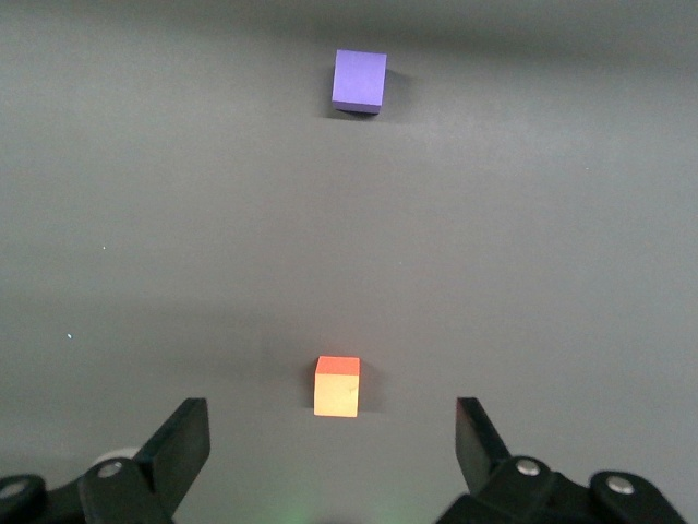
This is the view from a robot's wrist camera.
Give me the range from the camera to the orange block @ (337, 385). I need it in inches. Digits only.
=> 22.8
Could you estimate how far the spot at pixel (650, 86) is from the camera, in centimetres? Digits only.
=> 55.8
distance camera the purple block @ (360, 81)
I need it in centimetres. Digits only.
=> 51.5
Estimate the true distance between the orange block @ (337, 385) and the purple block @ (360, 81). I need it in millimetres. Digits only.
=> 397
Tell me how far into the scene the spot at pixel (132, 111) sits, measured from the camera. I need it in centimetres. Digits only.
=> 57.8
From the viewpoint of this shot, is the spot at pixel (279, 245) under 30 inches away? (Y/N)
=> Y
